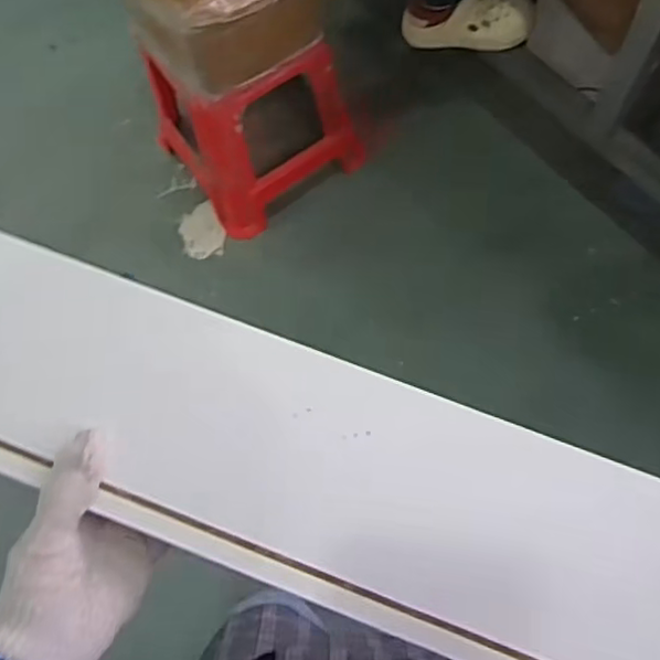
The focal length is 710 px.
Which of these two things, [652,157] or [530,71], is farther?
[530,71]

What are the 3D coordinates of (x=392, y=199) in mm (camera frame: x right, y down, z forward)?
(148, -312, 1637)

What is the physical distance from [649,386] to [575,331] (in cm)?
18.3

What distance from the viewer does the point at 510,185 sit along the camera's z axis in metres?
1.584

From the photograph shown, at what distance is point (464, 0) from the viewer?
134.3cm

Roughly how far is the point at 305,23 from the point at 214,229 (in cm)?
57.3

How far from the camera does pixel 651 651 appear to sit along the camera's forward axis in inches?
15.83

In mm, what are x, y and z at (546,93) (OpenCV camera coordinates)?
(461, -505, 1450)

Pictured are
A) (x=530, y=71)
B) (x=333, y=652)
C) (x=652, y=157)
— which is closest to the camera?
(x=333, y=652)

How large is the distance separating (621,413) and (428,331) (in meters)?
0.444

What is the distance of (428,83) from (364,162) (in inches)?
9.30

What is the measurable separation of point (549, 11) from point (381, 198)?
55.0 cm

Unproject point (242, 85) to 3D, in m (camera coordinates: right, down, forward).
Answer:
(-0.154, -0.433, 1.205)

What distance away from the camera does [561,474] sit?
1.377 feet

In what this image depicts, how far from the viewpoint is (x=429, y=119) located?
1.615 m

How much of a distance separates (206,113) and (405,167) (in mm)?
548

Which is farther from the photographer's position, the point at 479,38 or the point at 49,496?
the point at 479,38

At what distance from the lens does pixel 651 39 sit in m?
1.062

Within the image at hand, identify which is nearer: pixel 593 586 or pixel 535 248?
pixel 593 586

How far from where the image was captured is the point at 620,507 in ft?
1.340

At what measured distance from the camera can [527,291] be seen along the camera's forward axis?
1600mm

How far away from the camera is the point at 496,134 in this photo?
157.8 centimetres

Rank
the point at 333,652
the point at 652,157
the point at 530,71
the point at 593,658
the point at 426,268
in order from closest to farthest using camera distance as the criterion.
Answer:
1. the point at 593,658
2. the point at 333,652
3. the point at 652,157
4. the point at 530,71
5. the point at 426,268
